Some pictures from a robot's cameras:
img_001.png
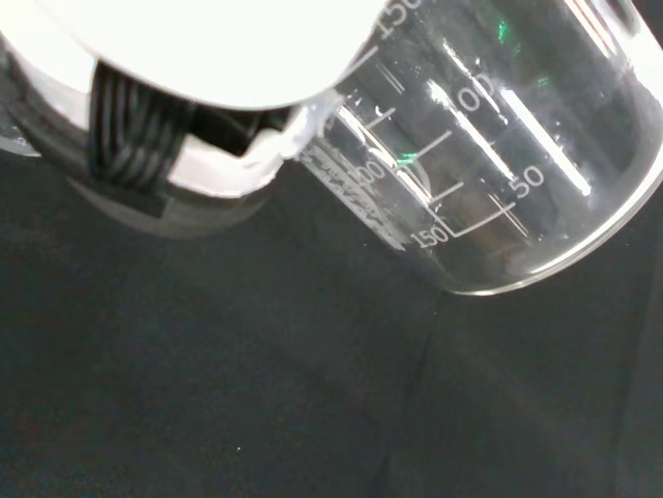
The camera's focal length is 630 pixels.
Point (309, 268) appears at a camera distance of 0.292 meters.
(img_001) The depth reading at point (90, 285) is 0.230 meters.
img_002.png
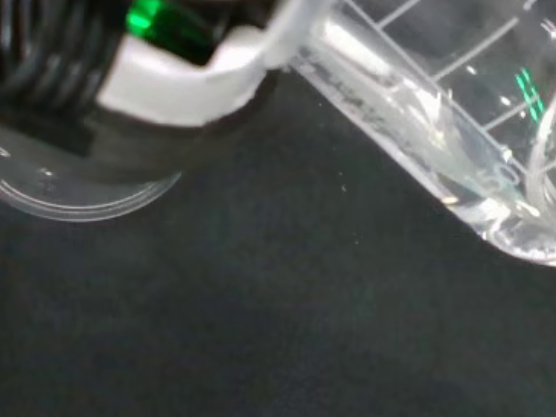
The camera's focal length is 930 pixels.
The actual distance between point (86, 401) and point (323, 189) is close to 0.082 meters.
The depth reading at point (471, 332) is 0.244 meters.
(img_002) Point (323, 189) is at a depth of 0.253 meters.
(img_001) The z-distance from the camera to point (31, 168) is 0.220 meters.
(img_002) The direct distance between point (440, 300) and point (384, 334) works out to 0.019 meters.
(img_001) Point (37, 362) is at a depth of 0.217 meters.
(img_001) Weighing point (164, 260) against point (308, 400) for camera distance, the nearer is point (164, 260).
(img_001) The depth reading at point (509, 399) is 0.378 meters.
